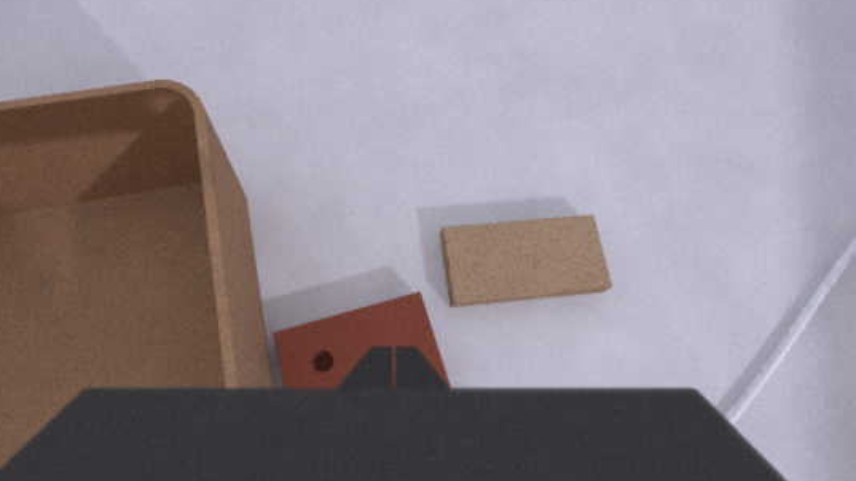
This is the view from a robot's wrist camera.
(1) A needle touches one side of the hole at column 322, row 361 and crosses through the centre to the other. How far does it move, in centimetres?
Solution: Approx. 1.1 cm.
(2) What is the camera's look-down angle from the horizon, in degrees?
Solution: Approx. 70°.
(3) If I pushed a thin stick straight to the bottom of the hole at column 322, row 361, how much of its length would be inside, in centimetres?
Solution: Approx. 0.9 cm.
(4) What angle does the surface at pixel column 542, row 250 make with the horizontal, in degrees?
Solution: Approx. 0°.
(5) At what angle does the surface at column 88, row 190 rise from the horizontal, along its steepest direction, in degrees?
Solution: Approx. 90°.
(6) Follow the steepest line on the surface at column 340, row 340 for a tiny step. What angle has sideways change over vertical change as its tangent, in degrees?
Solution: Approx. 90°.
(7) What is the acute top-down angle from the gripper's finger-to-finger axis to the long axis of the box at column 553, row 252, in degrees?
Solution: Approx. 7°.
